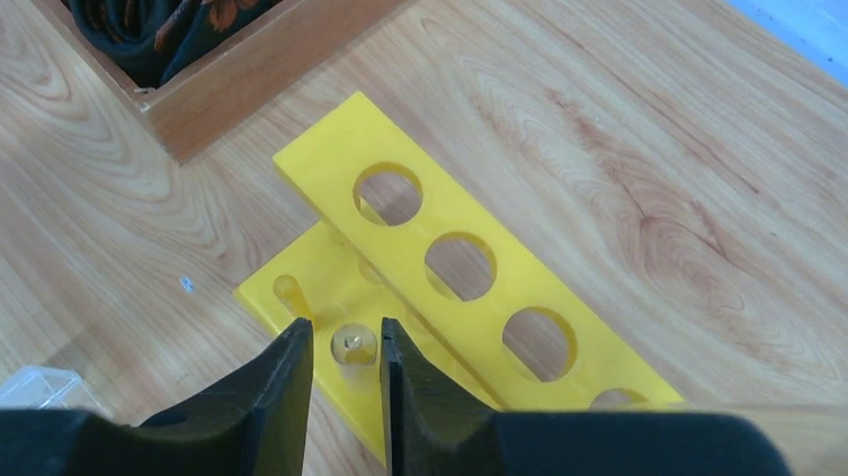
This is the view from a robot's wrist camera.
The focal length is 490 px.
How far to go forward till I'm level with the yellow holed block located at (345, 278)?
About 2.3 inches along the axis.
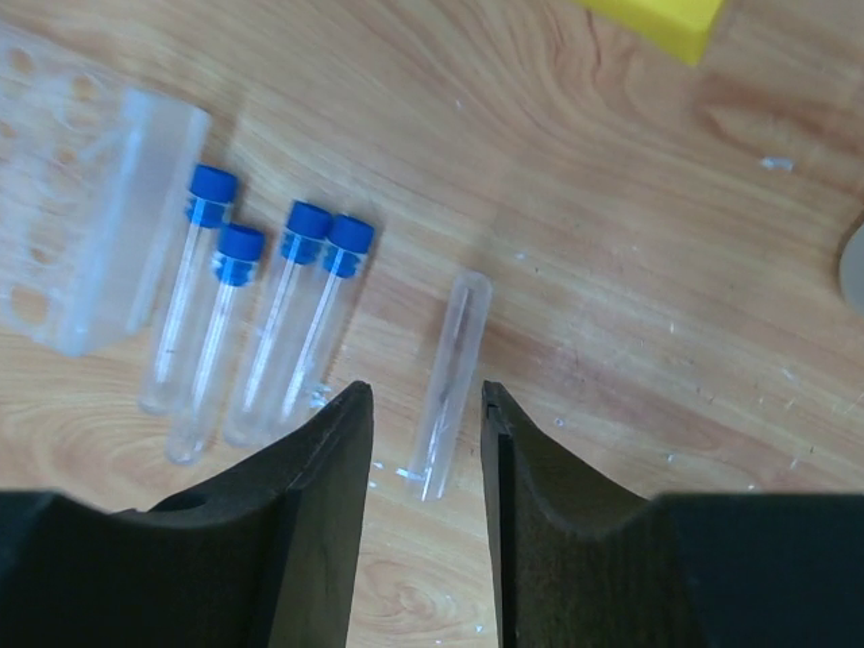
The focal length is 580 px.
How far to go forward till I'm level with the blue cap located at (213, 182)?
About 2.4 inches along the axis.
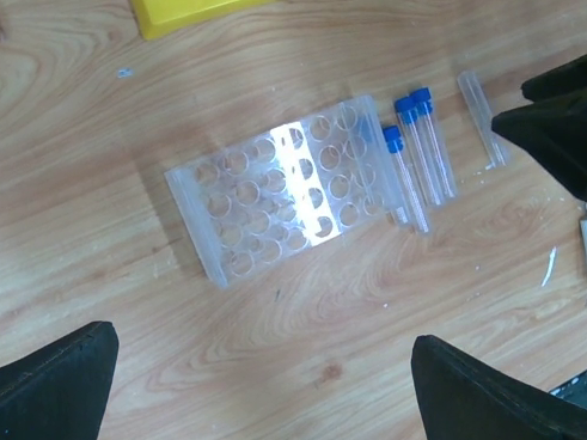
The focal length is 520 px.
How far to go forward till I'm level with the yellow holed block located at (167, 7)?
About 8.7 inches along the axis.
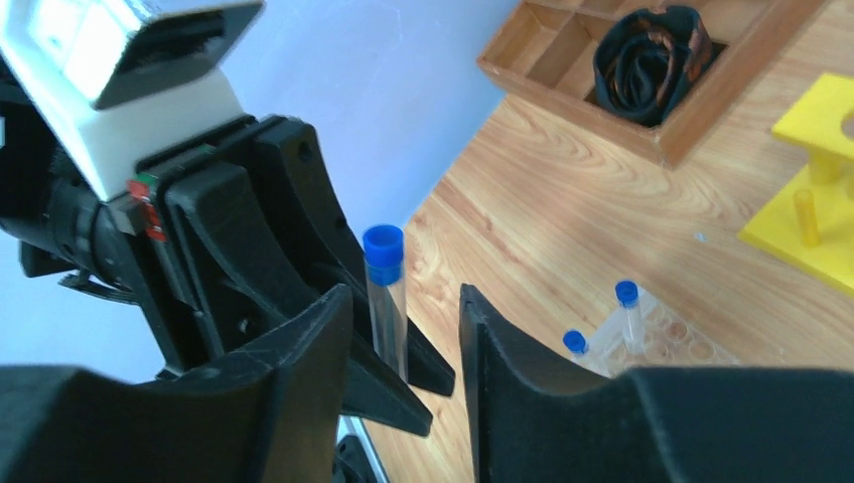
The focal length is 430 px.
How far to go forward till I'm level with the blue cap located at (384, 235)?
About 0.5 inches along the axis.
